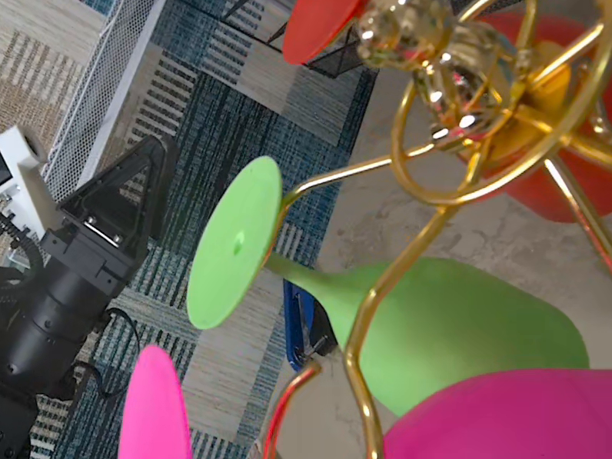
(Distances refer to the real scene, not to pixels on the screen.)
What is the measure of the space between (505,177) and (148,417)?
0.101m

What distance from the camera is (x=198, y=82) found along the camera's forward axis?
758 millimetres

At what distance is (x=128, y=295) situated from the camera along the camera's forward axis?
0.709 metres

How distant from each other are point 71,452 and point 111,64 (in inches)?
19.56

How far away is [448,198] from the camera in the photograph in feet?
0.504

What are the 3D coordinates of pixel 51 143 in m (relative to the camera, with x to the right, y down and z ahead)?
(-0.348, -0.110, 0.648)

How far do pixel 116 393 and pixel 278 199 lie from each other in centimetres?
60.8

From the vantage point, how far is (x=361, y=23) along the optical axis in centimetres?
13.6

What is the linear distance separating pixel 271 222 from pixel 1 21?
622 millimetres

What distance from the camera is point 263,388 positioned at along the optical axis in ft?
2.692

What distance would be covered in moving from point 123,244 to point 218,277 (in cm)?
12.9

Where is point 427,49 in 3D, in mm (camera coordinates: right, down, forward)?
(29, -43, 141)

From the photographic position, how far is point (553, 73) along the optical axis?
151mm

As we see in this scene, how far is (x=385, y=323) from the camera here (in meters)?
0.242

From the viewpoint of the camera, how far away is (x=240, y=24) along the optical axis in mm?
786

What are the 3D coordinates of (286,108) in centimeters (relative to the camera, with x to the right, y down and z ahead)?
(-3.9, -17.9, 83.0)

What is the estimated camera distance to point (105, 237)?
0.319 metres
